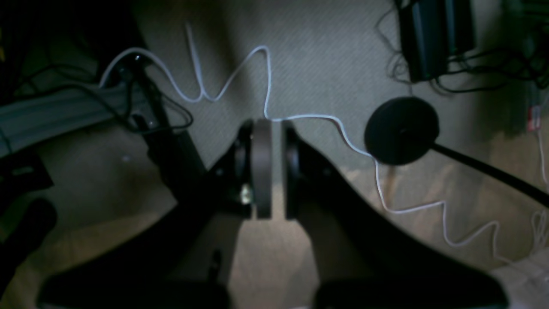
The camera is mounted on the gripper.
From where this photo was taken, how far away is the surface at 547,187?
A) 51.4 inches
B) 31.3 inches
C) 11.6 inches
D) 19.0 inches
B)

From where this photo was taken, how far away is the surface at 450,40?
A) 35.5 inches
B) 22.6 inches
B)

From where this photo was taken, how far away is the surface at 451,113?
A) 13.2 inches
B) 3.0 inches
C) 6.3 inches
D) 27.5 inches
D)

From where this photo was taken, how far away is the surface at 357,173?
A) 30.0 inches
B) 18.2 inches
A)

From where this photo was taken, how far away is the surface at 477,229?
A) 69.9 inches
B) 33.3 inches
B)

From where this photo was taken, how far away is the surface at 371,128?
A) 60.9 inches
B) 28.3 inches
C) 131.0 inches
B)

